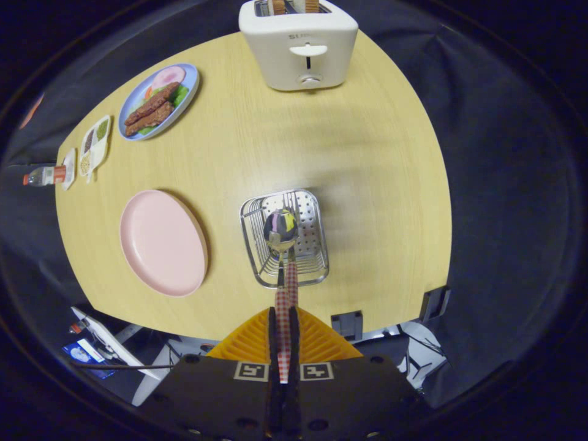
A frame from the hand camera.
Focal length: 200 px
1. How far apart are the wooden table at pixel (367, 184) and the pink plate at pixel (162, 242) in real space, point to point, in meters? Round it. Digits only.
0.36
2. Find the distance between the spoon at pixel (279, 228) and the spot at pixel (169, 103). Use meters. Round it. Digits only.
0.32
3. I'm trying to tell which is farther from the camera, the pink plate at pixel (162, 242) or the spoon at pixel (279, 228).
pink plate
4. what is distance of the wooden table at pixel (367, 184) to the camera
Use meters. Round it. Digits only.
0.27
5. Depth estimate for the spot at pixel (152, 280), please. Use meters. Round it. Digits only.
0.29
